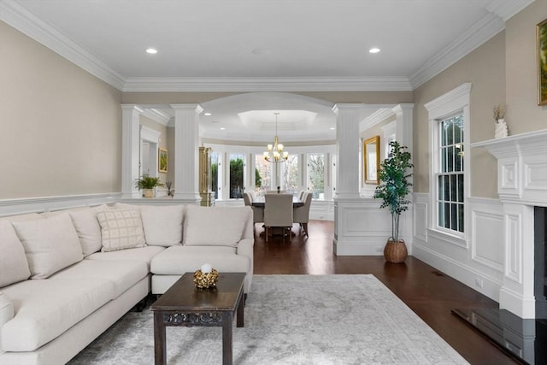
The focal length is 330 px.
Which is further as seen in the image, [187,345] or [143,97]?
[143,97]

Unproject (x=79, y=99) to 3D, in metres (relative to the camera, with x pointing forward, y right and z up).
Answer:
(4.24, -2.48, 1.06)

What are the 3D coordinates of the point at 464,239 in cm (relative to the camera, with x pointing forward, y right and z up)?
(391, 225, -68)

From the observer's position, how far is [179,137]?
17.9 feet

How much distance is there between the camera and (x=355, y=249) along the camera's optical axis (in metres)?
5.38

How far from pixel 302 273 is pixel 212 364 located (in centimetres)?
234

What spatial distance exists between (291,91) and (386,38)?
73.2 inches

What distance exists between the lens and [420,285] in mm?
3846

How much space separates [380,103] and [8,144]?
4914 millimetres

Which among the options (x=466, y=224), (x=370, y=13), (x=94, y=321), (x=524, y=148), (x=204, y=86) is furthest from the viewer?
(x=204, y=86)

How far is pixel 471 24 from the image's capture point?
3523mm

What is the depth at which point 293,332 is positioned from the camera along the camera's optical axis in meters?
2.59

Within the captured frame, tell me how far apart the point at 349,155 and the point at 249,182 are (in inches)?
217

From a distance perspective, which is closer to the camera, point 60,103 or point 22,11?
point 22,11

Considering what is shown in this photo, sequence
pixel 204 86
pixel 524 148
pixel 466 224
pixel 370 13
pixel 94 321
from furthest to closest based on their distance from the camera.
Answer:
pixel 204 86 > pixel 466 224 > pixel 370 13 > pixel 524 148 > pixel 94 321

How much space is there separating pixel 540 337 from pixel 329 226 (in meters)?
6.44

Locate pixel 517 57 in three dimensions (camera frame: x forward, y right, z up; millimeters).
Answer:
(2895, 2129, 1088)

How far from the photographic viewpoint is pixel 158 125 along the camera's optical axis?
7.47 metres

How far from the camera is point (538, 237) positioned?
280 centimetres

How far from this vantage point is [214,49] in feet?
13.6

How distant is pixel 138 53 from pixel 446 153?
431cm

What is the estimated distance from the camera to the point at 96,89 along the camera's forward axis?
4.67 m

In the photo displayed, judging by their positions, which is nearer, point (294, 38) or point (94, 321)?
point (94, 321)
